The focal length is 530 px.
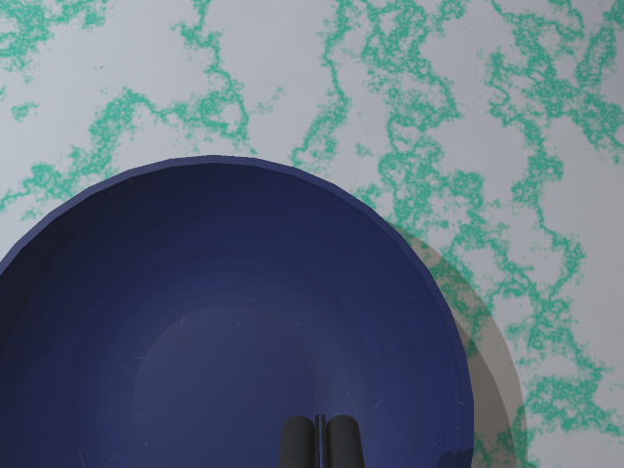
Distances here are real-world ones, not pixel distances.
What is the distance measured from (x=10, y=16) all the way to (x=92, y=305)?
146mm

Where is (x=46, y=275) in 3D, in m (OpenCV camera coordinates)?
(-0.096, 0.015, 0.192)

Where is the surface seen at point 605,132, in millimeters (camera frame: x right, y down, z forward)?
(136, -47, 248)

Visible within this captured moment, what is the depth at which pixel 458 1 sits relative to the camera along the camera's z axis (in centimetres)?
25.9

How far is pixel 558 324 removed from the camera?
22.9 centimetres

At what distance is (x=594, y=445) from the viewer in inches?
8.62

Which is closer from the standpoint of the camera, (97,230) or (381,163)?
(97,230)

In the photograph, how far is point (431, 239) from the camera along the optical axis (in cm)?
23.4

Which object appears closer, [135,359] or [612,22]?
[135,359]

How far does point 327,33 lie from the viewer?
0.252 meters

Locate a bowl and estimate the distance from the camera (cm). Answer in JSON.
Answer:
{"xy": [205, 331], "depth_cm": 21.7}

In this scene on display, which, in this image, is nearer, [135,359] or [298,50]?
[135,359]

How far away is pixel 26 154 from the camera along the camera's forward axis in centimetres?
23.3

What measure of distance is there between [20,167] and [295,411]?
15.8 cm

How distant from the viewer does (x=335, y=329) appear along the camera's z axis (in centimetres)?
21.6

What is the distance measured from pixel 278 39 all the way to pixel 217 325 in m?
0.135

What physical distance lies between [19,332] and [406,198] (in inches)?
6.40

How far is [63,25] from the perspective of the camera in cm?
24.7
